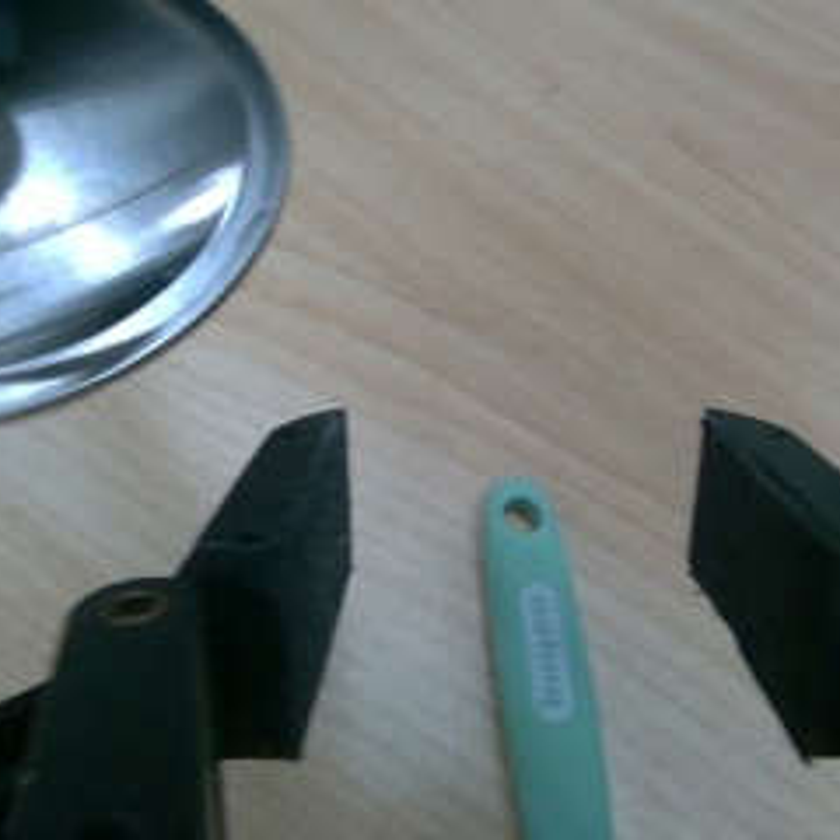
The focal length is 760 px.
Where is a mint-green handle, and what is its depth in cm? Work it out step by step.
Pixel: (540, 666)
Opposite edges: (496, 670), (586, 654)
Size in pixels = sqrt((586 - 496)^2 + (670 - 654)^2) = 91 px
True size ≈ 1.7 cm
Distance = focal length * true size / size in pixels = 760 * 1.7 / 91 = 14.2 cm
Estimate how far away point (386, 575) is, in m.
0.149
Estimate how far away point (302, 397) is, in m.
0.162
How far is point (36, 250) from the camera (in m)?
0.165
